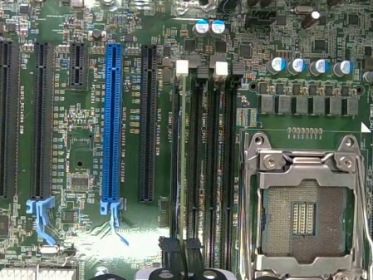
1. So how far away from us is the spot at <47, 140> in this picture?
Roughly 19.0 centimeters.
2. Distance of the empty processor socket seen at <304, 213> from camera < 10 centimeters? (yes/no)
No.
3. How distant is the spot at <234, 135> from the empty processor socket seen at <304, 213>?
Roughly 6.5 centimeters.
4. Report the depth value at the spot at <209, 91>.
Roughly 19.7 centimeters.
